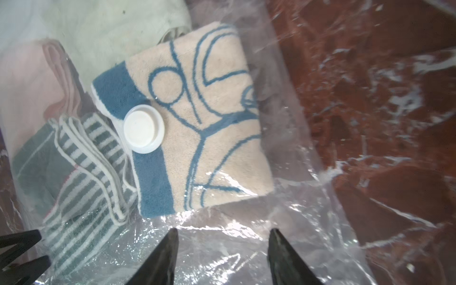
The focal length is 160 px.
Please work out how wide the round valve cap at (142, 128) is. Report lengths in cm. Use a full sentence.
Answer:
The physical width of the round valve cap at (142, 128) comes out to 4.2cm.
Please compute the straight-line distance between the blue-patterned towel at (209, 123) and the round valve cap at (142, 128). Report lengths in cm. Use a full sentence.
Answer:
The segment joining the blue-patterned towel at (209, 123) and the round valve cap at (142, 128) has a length of 6.5cm.
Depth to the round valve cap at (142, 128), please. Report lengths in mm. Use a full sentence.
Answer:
Relative to the camera, the round valve cap at (142, 128) sits at a depth of 156mm.
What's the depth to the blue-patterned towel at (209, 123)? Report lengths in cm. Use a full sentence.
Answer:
The distance between the lens and the blue-patterned towel at (209, 123) is 15.7cm.
